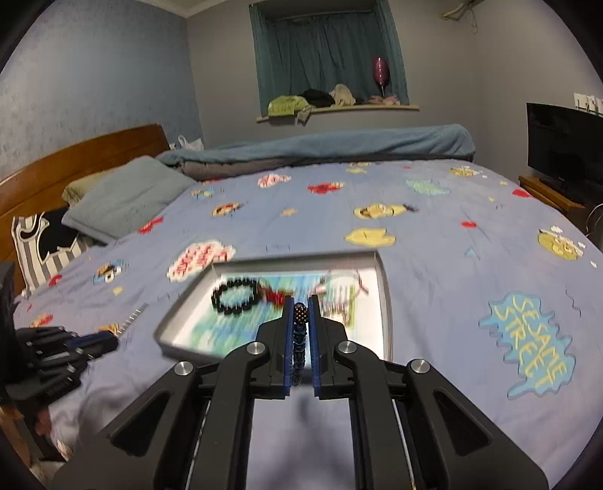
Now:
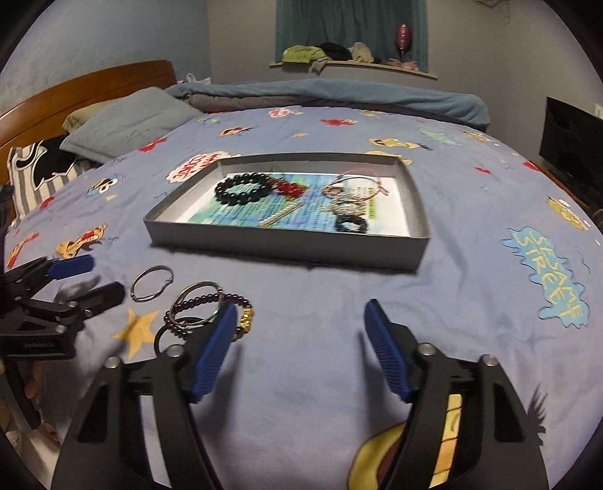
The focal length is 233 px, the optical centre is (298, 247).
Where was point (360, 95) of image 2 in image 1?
[345, 148]
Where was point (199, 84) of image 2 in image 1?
[190, 150]
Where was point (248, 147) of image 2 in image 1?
[240, 234]
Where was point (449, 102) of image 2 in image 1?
[433, 139]
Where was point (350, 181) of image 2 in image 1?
[332, 280]
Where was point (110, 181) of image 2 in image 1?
[114, 269]
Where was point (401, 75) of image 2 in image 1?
[384, 112]
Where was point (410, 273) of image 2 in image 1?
hidden
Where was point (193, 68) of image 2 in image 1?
[184, 128]
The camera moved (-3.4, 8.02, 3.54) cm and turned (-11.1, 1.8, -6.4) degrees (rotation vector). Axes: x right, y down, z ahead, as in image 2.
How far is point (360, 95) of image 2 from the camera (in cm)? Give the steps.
Same point in image 1: (345, 148)
Lens distortion: too large to triangulate
Estimated depth ≈ 93.1 cm
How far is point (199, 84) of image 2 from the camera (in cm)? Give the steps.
Same point in image 1: (190, 150)
Lens distortion: too large to triangulate
Estimated depth ≈ 105.7 cm
